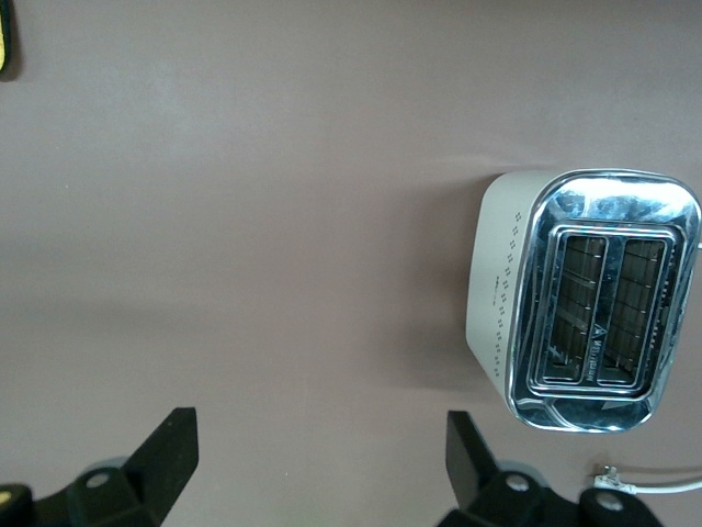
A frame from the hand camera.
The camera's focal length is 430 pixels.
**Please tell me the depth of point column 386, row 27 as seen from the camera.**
Approximately 19.5 in.

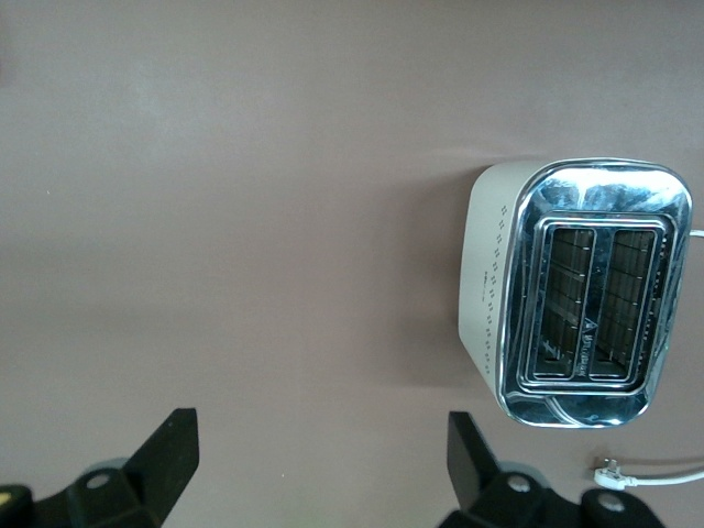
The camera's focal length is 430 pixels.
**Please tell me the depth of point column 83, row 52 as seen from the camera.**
Approximately 19.4 in.

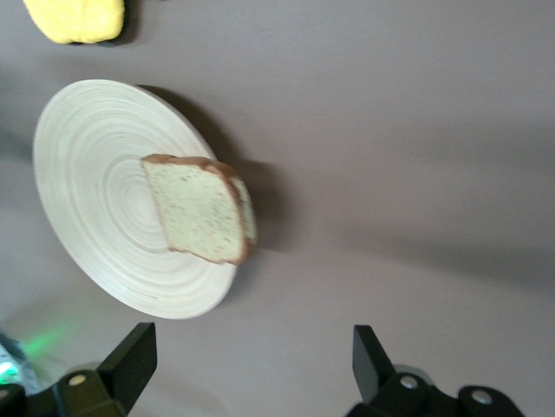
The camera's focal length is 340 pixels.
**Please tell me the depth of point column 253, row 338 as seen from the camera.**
Approximately 17.7 in.

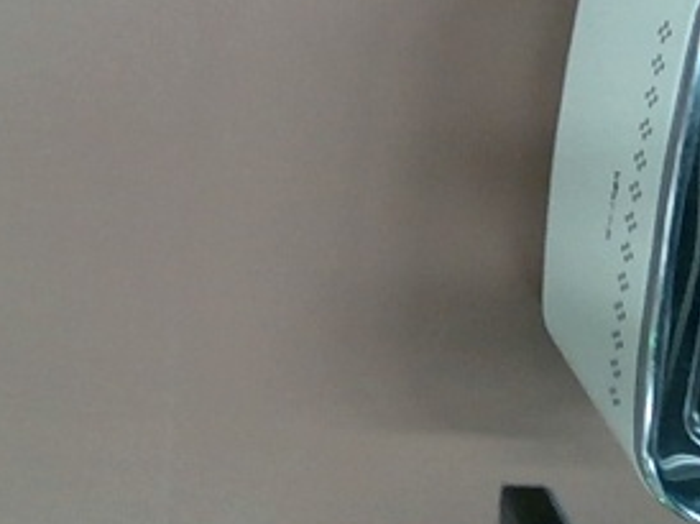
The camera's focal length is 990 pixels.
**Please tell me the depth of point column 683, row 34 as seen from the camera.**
Approximately 14.8 in.

